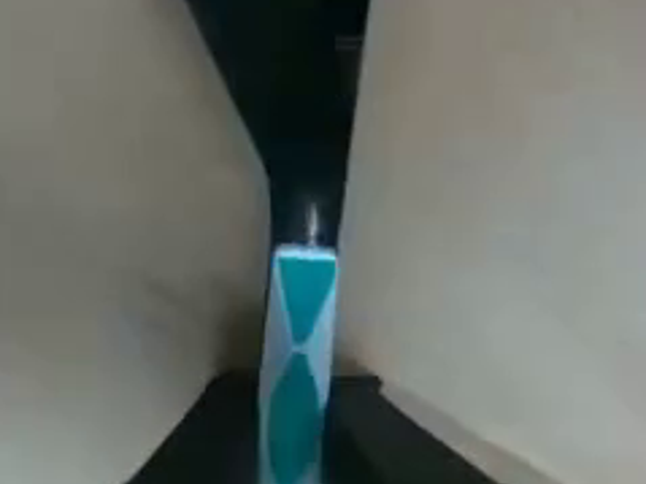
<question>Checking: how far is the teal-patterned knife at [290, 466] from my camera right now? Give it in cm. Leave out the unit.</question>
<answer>10.0</answer>
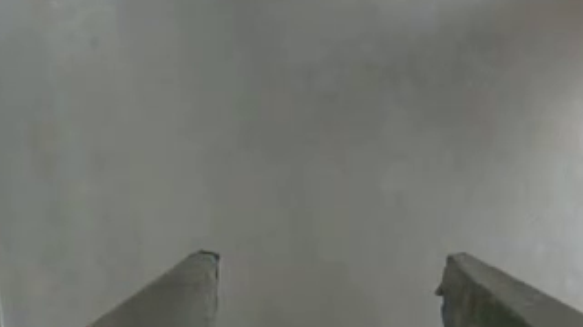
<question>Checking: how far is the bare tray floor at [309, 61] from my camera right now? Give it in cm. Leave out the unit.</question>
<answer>26.2</answer>
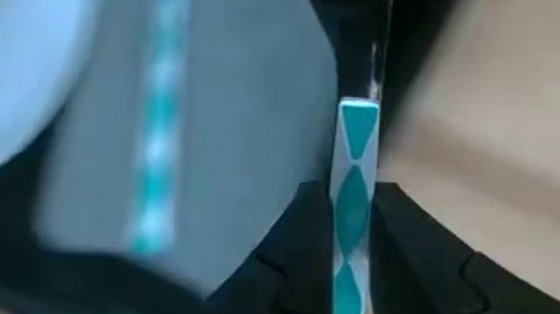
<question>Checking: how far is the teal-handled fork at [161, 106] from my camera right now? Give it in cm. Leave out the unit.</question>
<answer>23.8</answer>
